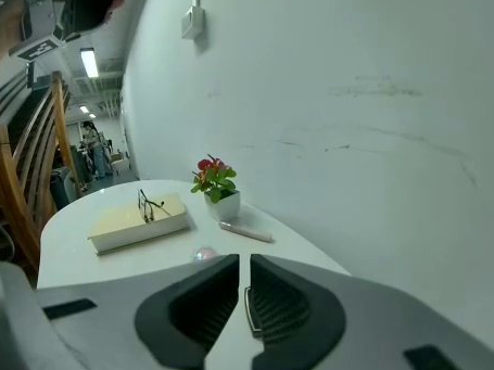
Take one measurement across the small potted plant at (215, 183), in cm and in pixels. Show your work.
True size ≈ 15.2 cm
Opposite edges: (197, 163), (238, 210)
Size in pixels = √((238 − 197)² + (210 − 163)²) = 62 px
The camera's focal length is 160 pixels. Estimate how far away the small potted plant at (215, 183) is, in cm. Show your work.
Depth = focal length × true size ÷ size in pixels = 160 × 15.2 ÷ 62 = 39.2 cm
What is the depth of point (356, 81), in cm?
19.4
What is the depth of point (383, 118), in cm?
18.0
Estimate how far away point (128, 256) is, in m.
0.28
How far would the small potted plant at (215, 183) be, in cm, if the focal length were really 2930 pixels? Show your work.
Depth = focal length × true size ÷ size in pixels = 2930 × 15.2 ÷ 62 = 718.3 cm
